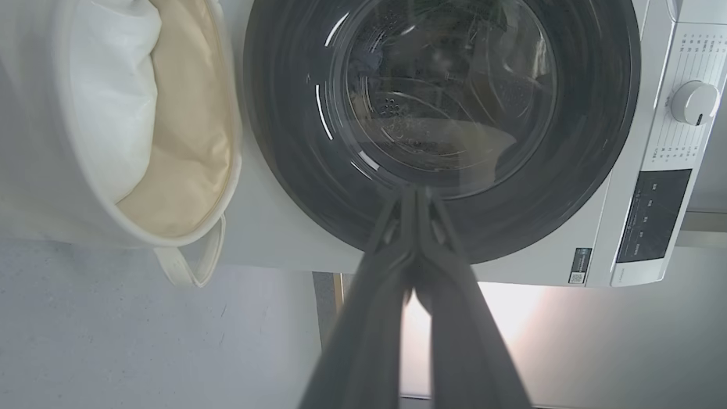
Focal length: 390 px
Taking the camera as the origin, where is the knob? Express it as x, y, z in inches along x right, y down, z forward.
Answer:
12.7, -2.5, 17.5
